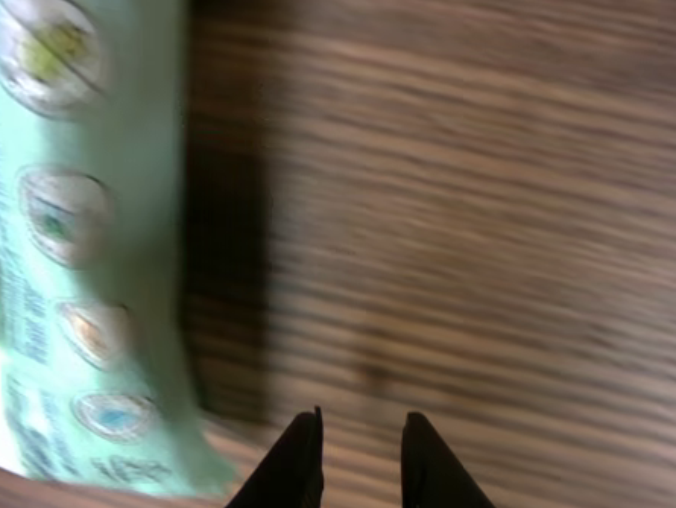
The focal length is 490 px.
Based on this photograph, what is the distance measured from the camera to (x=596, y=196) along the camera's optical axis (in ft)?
0.248

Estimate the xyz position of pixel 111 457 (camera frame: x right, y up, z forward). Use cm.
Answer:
(-4.8, -4.4, 10.8)

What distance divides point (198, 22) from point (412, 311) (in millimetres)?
62

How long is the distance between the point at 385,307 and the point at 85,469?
3.02 inches

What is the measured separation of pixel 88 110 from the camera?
0.078 meters

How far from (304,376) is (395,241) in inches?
1.57

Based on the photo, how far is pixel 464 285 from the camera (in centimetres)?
8.8

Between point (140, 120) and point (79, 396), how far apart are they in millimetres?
57

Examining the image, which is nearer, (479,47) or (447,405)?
(479,47)

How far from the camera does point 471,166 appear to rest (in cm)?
7.8

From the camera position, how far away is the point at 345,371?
0.344 feet

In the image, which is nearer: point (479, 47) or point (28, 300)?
point (479, 47)

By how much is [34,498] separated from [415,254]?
0.510ft

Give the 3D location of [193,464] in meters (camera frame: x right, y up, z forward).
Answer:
(-0.032, -0.047, 0.112)

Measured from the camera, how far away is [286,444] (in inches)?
3.03

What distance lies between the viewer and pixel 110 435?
10.5 cm

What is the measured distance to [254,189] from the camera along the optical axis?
9.0 centimetres

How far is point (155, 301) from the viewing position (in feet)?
0.314

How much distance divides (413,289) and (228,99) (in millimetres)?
47

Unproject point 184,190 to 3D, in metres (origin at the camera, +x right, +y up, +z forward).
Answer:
(-0.029, 0.012, 0.094)
